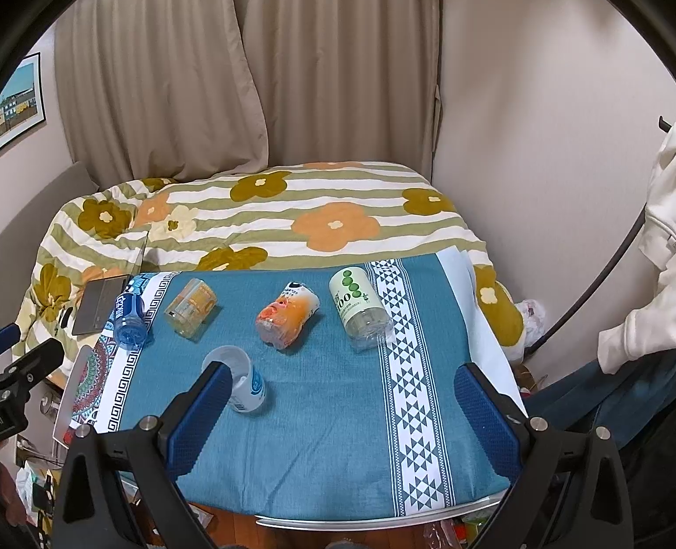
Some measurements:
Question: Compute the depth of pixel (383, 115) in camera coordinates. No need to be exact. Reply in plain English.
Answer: It's roughly 126 cm from the lens.

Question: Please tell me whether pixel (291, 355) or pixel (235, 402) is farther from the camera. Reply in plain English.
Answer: Pixel (291, 355) lies farther out.

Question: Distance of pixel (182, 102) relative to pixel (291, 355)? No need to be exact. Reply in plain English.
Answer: About 141 cm, straight-line.

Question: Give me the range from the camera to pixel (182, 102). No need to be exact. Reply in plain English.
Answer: Roughly 101 cm from the viewpoint.

